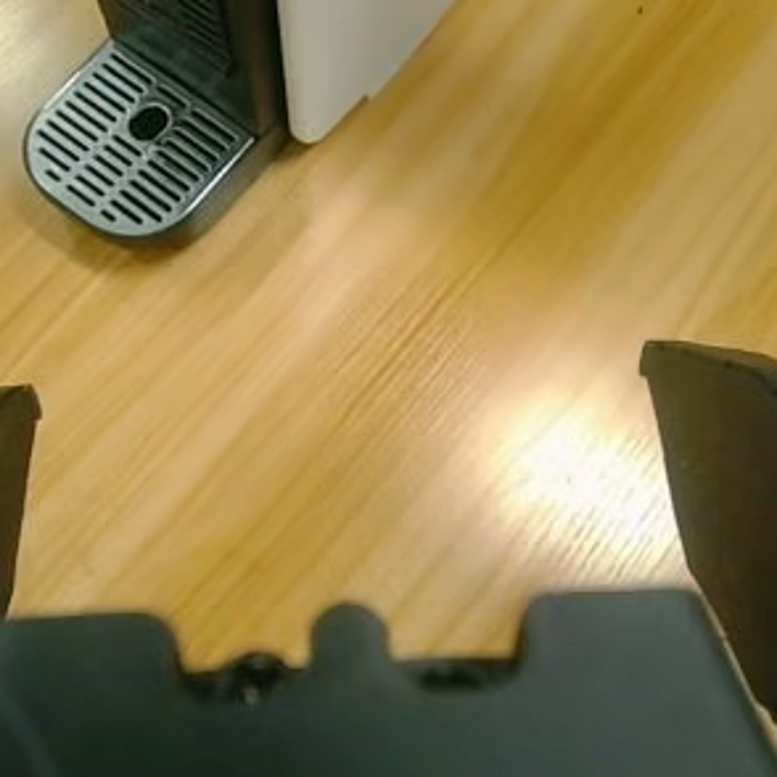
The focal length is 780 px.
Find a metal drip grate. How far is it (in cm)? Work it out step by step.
Pixel: (125, 149)
Edges: (53, 100), (202, 201)
Apparent size = √((202 − 53)² + (201 − 100)²) = 180 px
Physical size ≈ 8.1 cm
Depth = focal length × physical size ÷ apparent size = 780 × 8.1 ÷ 180 = 35.1 cm
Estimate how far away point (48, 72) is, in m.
0.37
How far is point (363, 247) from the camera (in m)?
0.35
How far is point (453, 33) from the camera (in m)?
0.38
